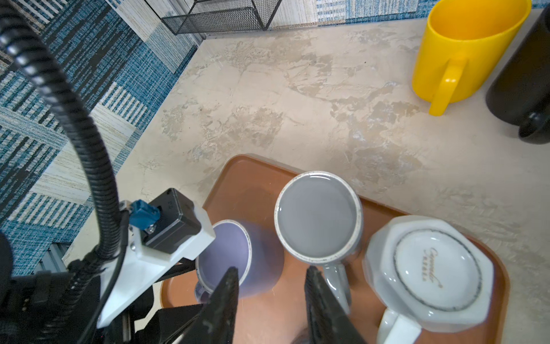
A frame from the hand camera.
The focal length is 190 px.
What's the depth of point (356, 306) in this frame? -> 222 mm.
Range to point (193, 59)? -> 620 mm.
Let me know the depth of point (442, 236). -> 130 mm.
